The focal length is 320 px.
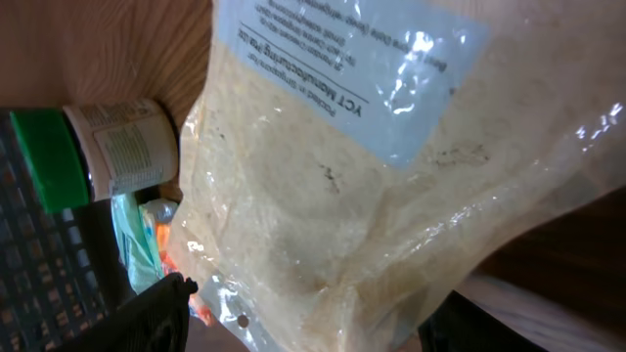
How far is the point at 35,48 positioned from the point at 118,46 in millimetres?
443

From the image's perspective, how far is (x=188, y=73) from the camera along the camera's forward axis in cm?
20.0

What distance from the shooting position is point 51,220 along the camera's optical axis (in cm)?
44.0

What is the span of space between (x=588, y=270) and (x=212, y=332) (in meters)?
0.295

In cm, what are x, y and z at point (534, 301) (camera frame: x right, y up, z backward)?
(6.7, -3.8, -9.4)

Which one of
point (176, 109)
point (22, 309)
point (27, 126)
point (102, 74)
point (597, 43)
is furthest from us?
point (22, 309)

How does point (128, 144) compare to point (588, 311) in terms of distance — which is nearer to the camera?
point (588, 311)

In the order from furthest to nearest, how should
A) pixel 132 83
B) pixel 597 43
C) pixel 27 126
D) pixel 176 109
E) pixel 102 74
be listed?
pixel 102 74, pixel 132 83, pixel 176 109, pixel 27 126, pixel 597 43

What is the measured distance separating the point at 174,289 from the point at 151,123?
16.9 centimetres

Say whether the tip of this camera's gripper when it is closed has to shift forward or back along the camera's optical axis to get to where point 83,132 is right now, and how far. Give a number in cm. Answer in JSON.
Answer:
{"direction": "forward", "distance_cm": 9.6}

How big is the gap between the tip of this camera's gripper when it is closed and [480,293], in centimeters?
5.8

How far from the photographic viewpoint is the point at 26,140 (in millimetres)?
175

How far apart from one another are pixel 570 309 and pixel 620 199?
0.034m

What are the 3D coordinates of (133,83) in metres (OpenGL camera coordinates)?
(-0.152, 0.078, -0.271)

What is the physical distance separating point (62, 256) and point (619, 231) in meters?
0.578

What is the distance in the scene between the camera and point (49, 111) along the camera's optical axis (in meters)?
0.190

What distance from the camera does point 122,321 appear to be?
2.56 inches

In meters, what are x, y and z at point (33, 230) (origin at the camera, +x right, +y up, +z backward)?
(-0.374, -0.075, -0.425)

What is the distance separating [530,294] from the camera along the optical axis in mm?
94

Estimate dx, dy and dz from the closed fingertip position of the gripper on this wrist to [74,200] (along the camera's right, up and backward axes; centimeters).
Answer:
(-14.9, 1.8, -10.4)

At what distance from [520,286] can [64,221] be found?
550mm

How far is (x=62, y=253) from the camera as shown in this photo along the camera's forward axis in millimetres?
449

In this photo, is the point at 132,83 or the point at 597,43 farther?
the point at 132,83

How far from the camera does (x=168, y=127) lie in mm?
230

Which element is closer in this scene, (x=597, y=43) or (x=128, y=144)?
(x=597, y=43)

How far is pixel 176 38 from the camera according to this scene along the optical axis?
0.655ft

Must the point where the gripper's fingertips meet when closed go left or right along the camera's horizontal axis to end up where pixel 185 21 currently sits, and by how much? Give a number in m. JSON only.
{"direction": "left", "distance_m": 0.074}
